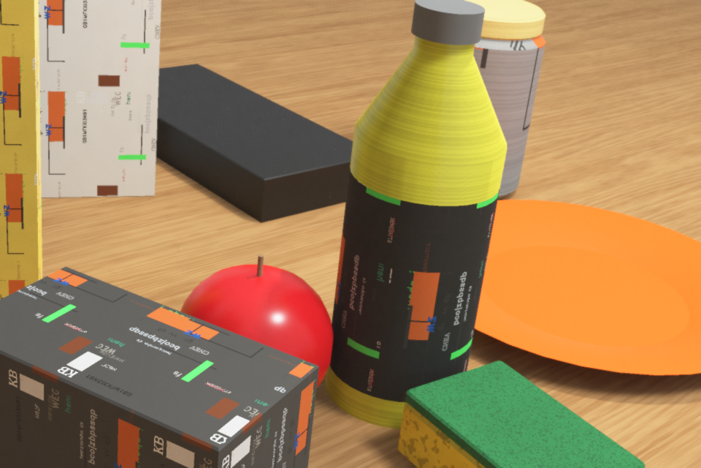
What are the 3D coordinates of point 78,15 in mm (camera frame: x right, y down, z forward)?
(-165, -132, 649)

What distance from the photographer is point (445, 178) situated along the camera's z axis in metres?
0.451

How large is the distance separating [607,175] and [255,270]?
0.442 metres

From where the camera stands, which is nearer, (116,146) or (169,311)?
(169,311)

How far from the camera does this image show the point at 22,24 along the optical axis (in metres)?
0.491

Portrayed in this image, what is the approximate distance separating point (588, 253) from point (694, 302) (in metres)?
0.079

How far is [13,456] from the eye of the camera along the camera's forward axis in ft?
1.306

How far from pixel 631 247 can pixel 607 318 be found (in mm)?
100

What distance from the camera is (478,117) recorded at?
45.6 cm

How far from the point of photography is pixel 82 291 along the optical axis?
0.427 meters

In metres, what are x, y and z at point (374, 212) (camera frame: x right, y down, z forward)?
(0.010, -0.009, 0.466)

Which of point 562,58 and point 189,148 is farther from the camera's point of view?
point 562,58

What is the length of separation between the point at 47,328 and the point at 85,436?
4.8cm

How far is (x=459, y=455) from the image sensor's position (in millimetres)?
450

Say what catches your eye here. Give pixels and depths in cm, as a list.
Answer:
- plate [593, 288]: 65.3 cm

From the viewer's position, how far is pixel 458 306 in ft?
1.589

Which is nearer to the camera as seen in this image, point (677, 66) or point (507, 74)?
point (507, 74)

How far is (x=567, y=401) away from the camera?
0.542m
